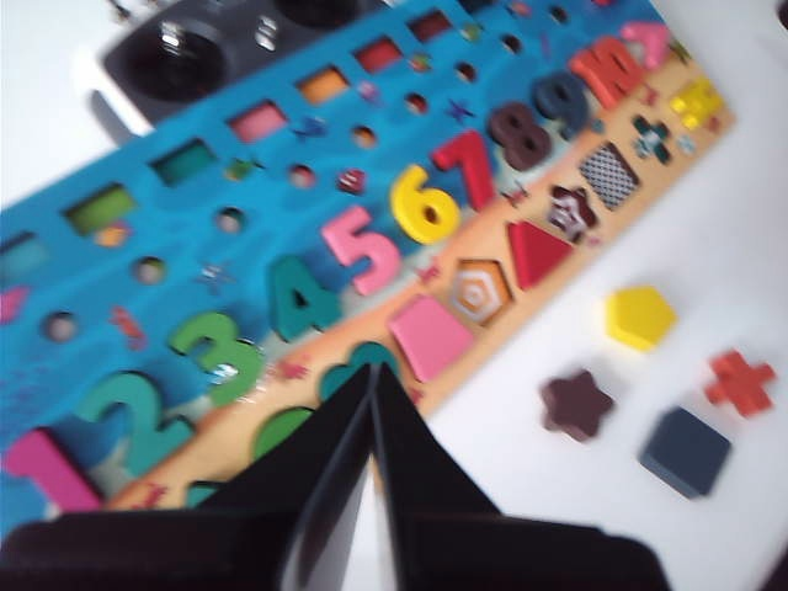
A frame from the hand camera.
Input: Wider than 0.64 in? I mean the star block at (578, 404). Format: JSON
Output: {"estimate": true}
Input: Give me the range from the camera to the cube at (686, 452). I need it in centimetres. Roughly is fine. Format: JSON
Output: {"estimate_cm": 26}
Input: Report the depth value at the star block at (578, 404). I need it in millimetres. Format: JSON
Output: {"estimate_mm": 263}
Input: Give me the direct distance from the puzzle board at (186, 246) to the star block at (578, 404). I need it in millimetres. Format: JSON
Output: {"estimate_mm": 189}
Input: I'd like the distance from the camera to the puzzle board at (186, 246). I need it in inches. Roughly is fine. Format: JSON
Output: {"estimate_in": 9}
